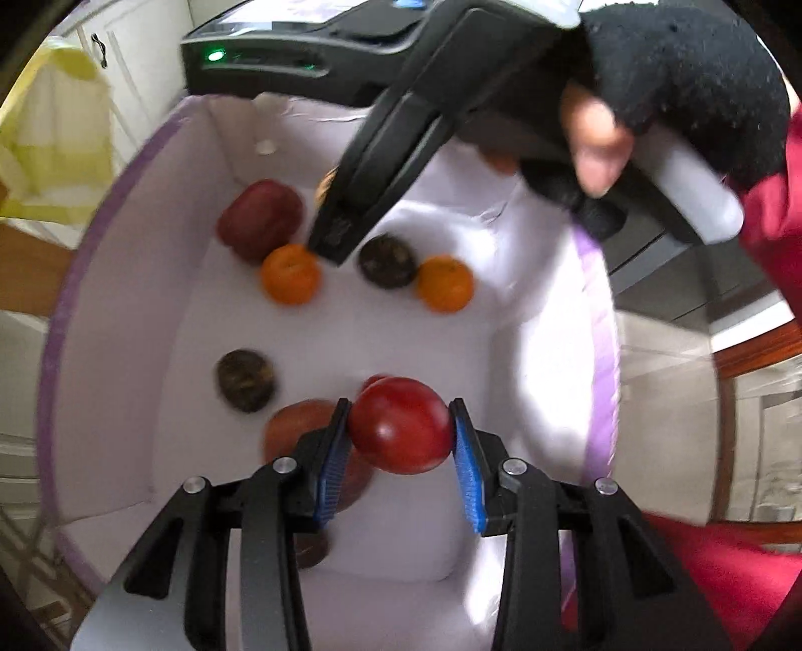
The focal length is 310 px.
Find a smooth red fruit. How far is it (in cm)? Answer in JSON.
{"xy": [399, 423], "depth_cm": 9.7}
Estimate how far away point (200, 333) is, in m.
0.183
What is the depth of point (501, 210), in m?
0.232
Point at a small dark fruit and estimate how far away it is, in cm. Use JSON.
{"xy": [246, 378], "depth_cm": 17.2}
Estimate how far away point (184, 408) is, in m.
0.166
